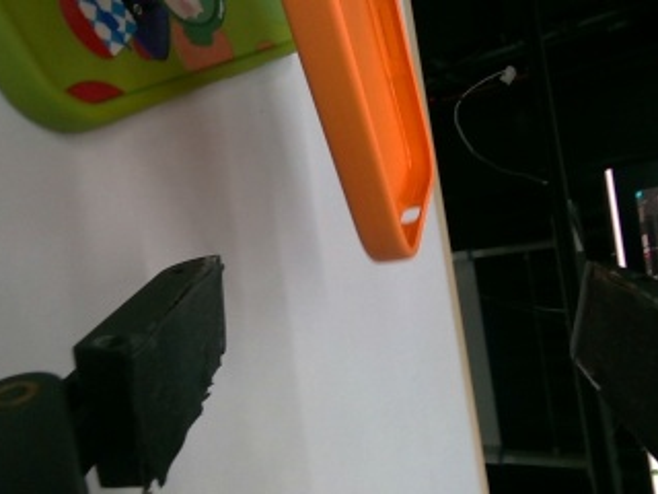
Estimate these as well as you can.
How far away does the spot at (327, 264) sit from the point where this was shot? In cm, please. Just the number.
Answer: 24
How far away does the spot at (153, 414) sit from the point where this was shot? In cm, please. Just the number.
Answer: 7
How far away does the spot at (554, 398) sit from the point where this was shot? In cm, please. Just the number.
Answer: 165
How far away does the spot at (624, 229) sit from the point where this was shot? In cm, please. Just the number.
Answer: 118
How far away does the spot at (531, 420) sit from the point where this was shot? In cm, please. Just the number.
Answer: 170
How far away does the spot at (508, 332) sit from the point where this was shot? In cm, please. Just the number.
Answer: 168
